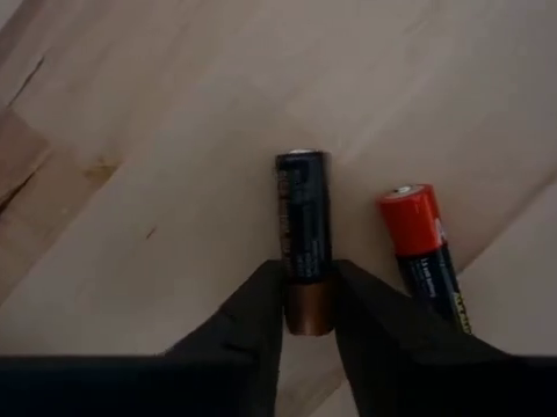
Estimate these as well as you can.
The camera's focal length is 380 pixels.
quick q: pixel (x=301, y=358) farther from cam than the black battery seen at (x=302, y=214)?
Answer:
Yes.
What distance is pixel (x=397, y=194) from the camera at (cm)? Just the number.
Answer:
10.3
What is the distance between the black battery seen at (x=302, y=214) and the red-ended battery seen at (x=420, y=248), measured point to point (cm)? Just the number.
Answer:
3.2
